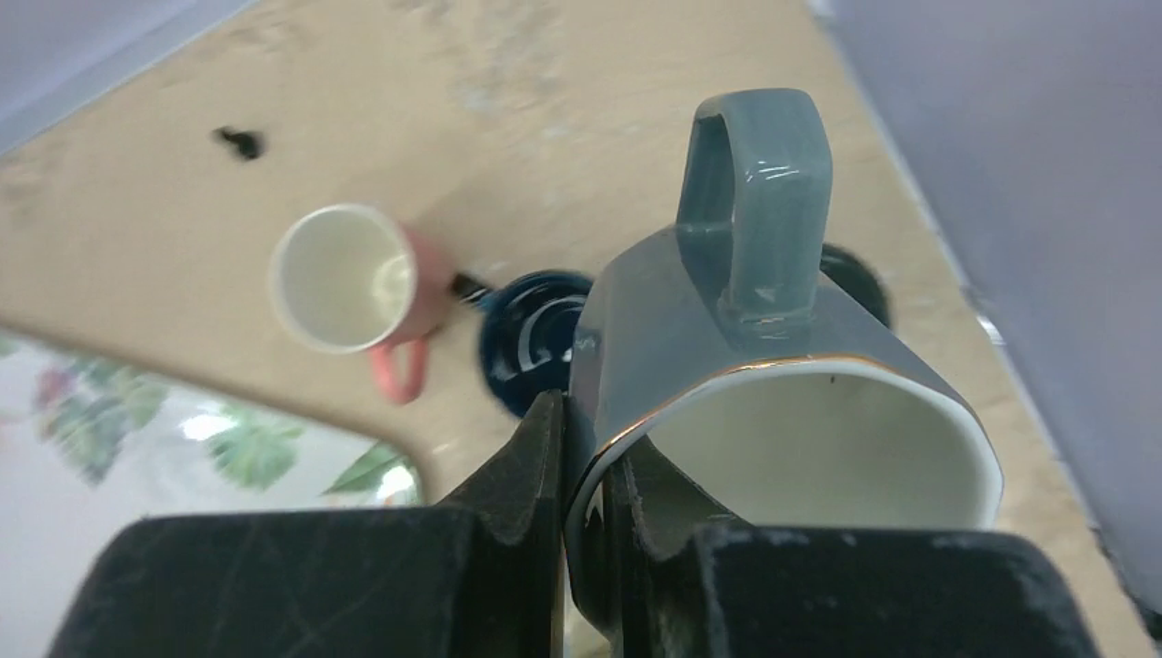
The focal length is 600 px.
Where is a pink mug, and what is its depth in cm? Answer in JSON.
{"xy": [361, 274], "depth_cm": 40.9}
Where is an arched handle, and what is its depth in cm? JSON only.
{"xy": [757, 188], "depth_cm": 8.8}
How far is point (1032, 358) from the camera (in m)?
0.390
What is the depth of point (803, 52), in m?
0.404
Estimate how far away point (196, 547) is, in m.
0.035
